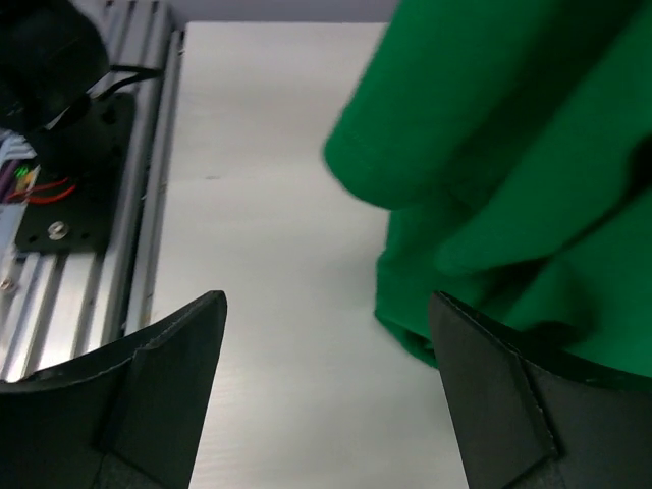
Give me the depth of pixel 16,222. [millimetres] Estimated at 336mm.
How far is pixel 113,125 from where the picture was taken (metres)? Close to 0.396m.
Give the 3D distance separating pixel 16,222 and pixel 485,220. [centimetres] Roughly 37.4cm.
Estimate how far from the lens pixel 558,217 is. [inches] 5.2in, roughly.
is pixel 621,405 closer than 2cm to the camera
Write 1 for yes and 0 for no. 0
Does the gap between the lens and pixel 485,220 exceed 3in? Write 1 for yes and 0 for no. 1
